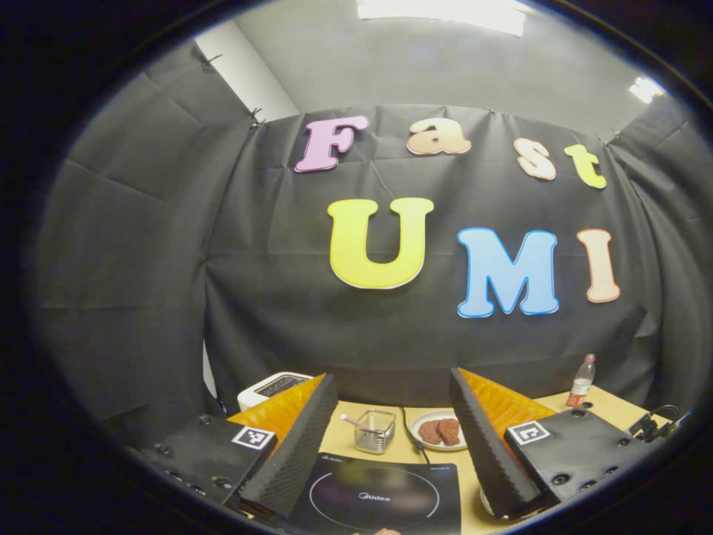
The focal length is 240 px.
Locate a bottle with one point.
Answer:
[581,380]

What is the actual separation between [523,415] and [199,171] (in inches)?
44.77

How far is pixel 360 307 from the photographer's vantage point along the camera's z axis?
0.742 metres

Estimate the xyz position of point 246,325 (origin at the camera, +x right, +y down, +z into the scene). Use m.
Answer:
(-0.424, 0.242, 0.811)

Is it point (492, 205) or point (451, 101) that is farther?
point (451, 101)

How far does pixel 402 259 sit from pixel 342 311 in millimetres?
273

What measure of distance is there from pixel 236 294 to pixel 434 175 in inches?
35.43

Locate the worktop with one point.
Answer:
[601,405]

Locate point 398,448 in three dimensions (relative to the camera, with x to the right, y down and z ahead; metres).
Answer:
(0.087, 0.525, 0.432)

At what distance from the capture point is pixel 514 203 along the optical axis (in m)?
0.700

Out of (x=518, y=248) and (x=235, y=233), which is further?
(x=235, y=233)

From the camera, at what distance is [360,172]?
84.9 centimetres

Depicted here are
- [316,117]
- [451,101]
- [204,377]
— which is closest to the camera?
[204,377]

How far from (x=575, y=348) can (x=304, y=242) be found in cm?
109.4

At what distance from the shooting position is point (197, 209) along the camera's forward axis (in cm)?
76.6

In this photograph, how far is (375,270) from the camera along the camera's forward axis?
2.478ft

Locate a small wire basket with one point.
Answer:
(374,431)

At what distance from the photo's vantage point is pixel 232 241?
0.858 metres

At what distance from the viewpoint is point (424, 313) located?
70.2cm

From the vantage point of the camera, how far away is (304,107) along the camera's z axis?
2.200 m

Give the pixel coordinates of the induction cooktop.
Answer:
(385, 493)
